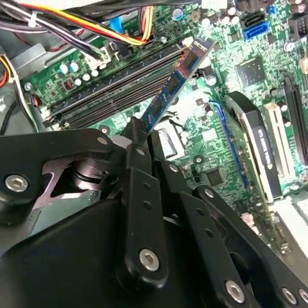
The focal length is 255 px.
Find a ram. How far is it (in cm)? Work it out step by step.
Pixel: (177, 79)
Endpoints: (144, 123), (206, 39)
Size in the image = √((206 - 144)² + (123 - 39)²) = 104 px
Actual size ≈ 6.2 cm
Distance from the camera = focal length · actual size / size in the image = 255 · 6.2 / 104 = 15.2 cm
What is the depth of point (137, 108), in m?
0.251
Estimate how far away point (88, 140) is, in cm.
11.2
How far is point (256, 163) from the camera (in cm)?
19.2
